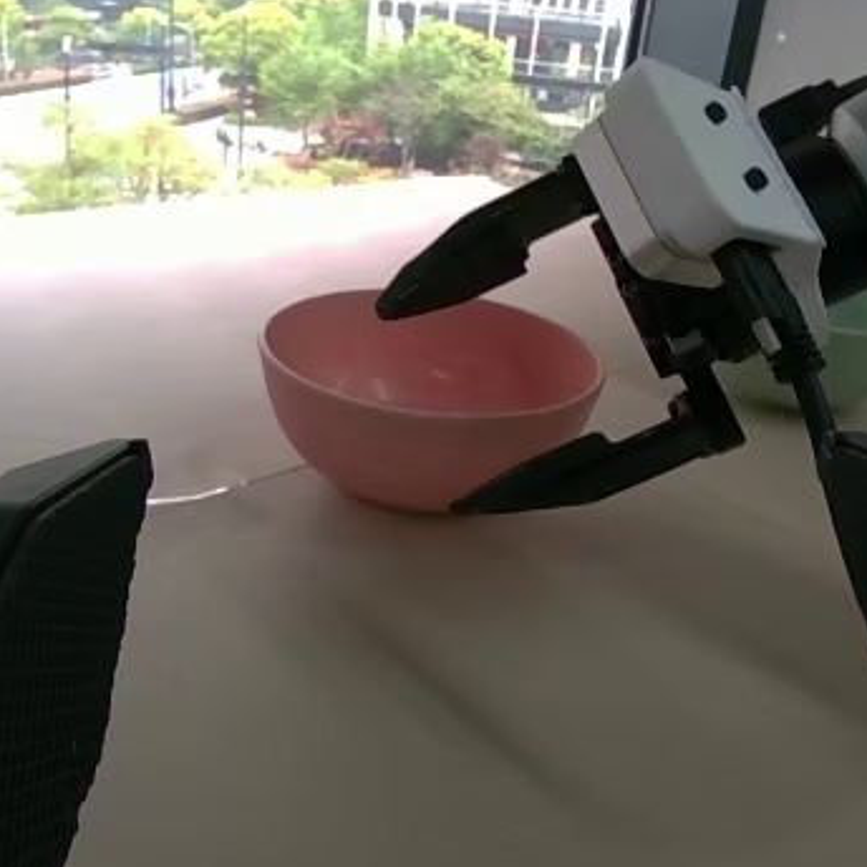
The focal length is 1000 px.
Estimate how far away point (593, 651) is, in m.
0.301
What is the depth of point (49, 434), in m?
0.406
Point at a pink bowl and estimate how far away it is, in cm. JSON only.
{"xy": [507, 371], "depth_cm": 40.8}
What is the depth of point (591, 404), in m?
0.346
